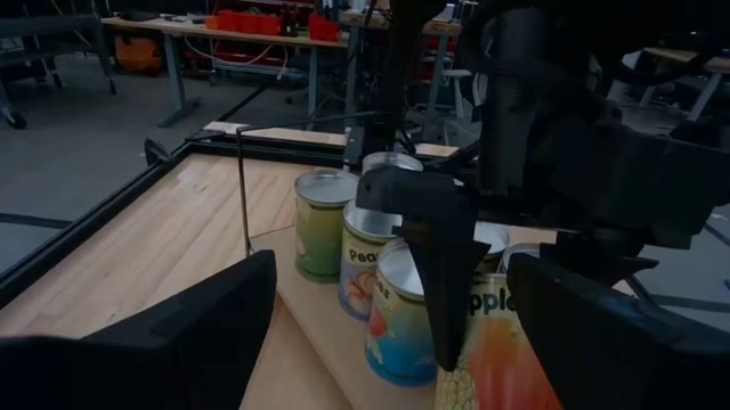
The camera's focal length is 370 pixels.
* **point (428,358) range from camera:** 27.4 centimetres
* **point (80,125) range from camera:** 300.9 centimetres
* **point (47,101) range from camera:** 341.1 centimetres
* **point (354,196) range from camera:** 34.8 centimetres
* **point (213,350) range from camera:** 7.0 centimetres
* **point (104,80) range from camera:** 413.7 centimetres
